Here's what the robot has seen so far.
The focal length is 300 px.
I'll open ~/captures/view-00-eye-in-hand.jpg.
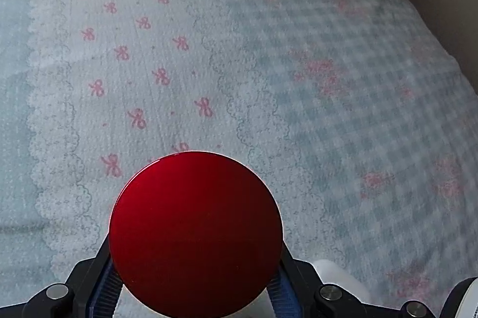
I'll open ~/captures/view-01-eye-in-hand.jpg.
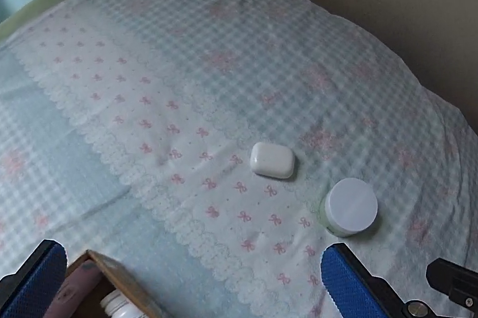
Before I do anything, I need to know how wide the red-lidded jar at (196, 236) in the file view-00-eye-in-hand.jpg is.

53 millimetres.

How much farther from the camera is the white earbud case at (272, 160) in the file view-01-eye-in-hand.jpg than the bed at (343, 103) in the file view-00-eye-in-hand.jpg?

159 millimetres.

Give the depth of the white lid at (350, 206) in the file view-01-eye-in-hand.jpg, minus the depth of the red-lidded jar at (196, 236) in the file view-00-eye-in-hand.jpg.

245 millimetres.

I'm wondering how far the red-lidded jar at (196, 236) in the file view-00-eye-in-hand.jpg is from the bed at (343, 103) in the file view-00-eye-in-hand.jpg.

194 millimetres.

